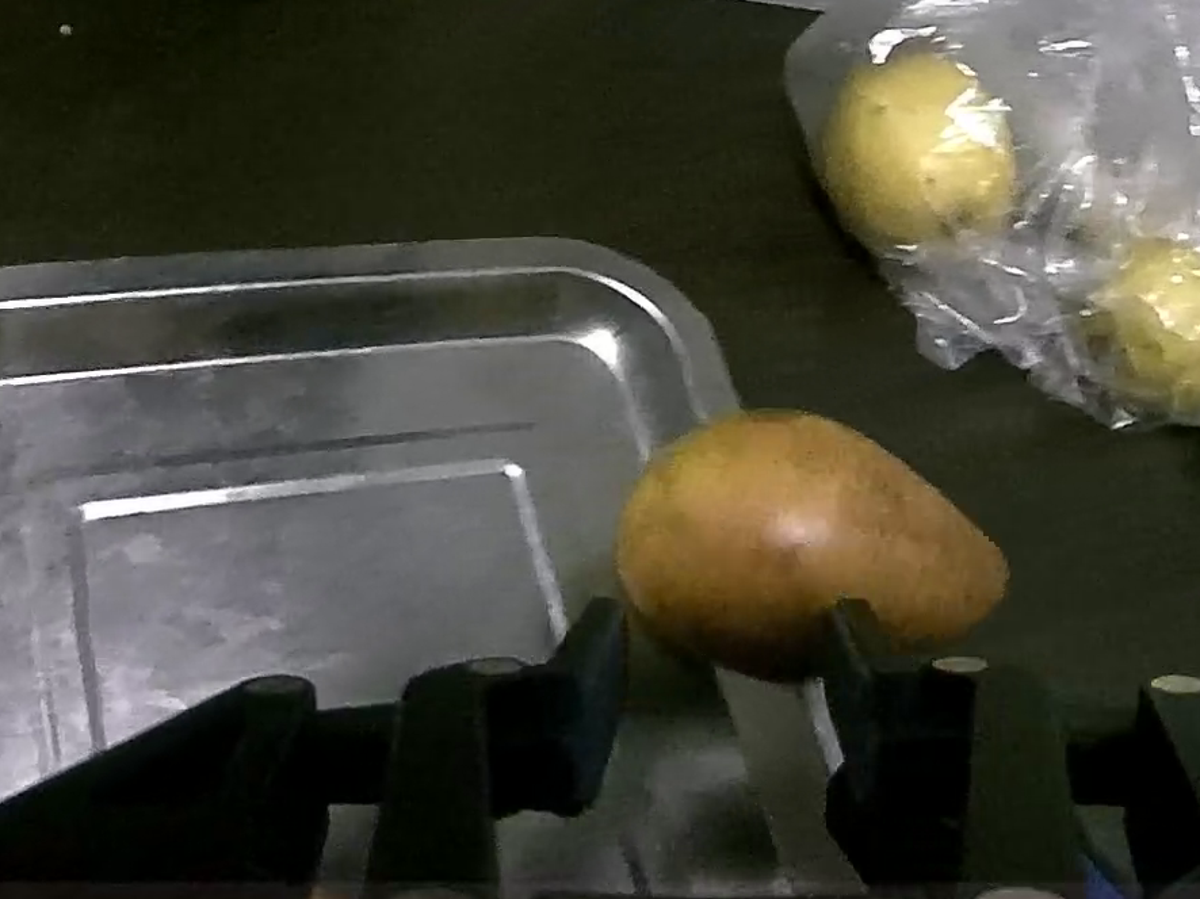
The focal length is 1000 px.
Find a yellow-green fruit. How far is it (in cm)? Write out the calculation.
Pixel: (917, 148)
Edges: (820, 165), (1009, 132)
Size in pixels = √((1009 − 820)² + (165 − 132)²) = 192 px
Physical size ≈ 5.6 cm
Distance = focal length × physical size ÷ size in pixels = 1000 × 5.6 ÷ 192 = 29.2 cm
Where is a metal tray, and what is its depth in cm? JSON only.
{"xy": [119, 490], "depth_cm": 18.2}
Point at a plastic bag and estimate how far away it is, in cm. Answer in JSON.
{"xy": [1090, 136], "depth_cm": 26.3}
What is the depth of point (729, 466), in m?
0.163
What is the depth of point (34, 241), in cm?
20.0
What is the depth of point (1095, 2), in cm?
24.7
